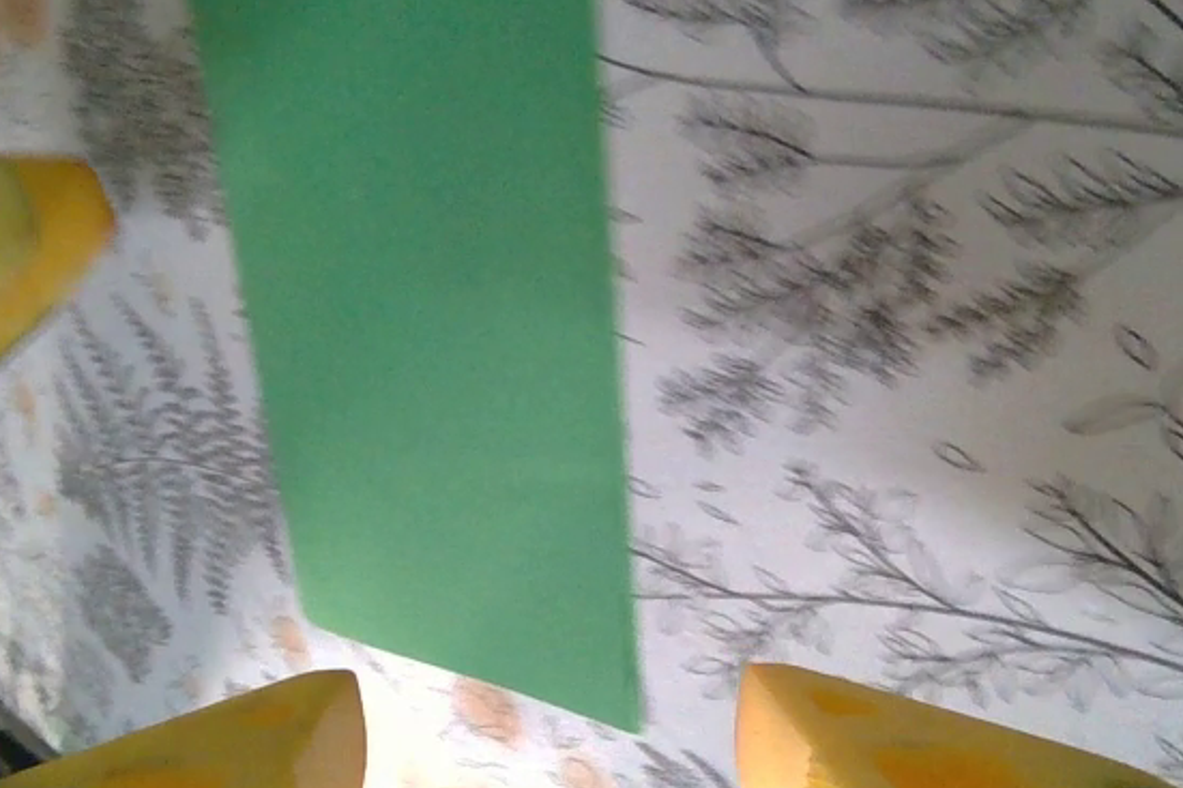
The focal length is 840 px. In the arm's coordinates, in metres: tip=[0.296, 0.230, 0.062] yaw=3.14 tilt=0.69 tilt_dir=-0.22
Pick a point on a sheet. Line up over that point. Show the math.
Sheet: pixel (417, 284)
Going straight down, the gripper lands at: (751, 540)
Offset right in the image ~ -0.070 m
Offset up in the image ~ 0.034 m
Image right, in the arm's axes = (cos(yaw), sin(yaw)) = (cos(3.14), sin(3.14)) = (-1.000, 0.002)
Image up, in the arm's axes = (-sin(yaw), cos(yaw)) = (-0.002, -1.000)
Move = offset right * image right + offset up * image up = -0.070 * (-1.000, 0.002) + 0.034 * (-0.002, -1.000) = (0.070, -0.034) m
Target = tip + move = (0.296, 0.230) + (0.070, -0.034) = (0.366, 0.196) m
Length of the move = sqrt(0.070**2 + (-0.034)**2) = 0.078 m
Lined up to begin with (within 0.02 m)? 0.078 >= 0.02, so no
